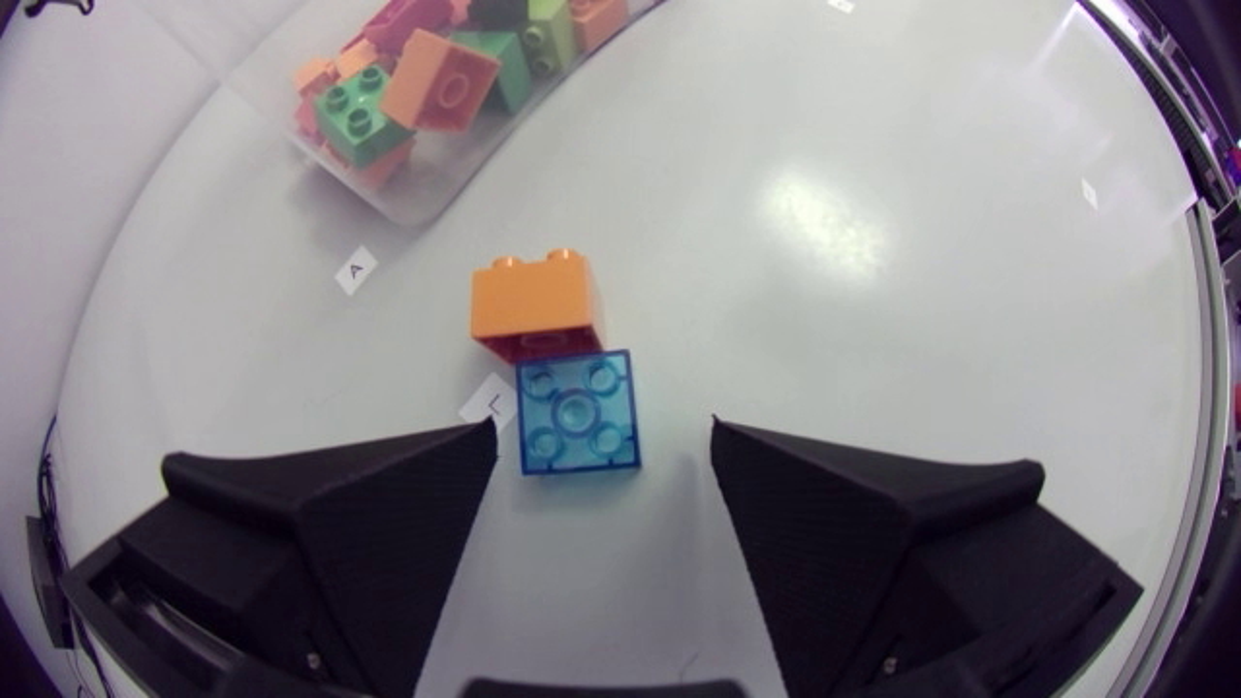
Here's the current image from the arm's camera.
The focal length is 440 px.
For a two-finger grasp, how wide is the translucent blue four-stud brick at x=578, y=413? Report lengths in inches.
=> Maybe 1.2 in.
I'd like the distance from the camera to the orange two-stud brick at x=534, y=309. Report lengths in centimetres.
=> Its depth is about 10.9 cm.
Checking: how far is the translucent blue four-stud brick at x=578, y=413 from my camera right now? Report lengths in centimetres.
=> Approximately 11.2 cm.
